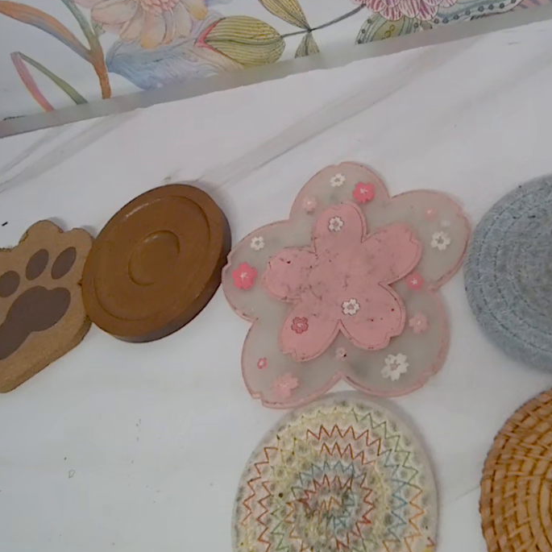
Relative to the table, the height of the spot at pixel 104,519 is zero millimetres.
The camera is two hundred sixty-six millimetres above the table.
